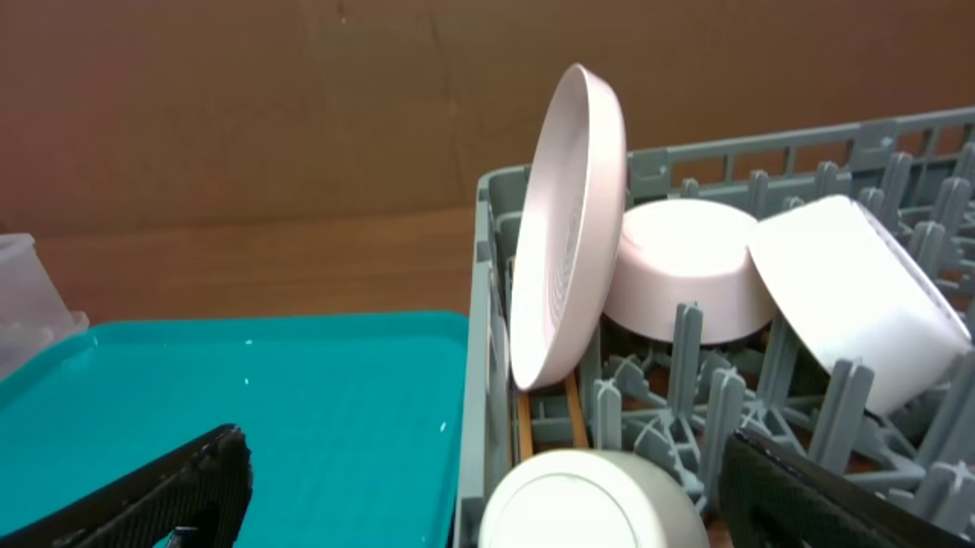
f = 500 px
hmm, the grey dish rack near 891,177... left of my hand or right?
Right, I think.
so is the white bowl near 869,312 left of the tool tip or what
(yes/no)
No.
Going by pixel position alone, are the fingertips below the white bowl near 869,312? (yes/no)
Yes.
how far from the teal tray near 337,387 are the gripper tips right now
About 11.8 inches straight-line.
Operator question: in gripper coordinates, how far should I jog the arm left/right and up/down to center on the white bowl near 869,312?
The gripper should go 6.6 inches to the right and 1.3 inches down.
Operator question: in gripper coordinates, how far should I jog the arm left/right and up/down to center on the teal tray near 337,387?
In the gripper's frame, pointing the fingers straight at the teal tray near 337,387 calls for a shift of 4.4 inches to the left and 6.3 inches down.
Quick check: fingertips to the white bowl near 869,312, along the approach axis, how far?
4.6 inches ahead.
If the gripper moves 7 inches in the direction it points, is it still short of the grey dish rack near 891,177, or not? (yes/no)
Yes.
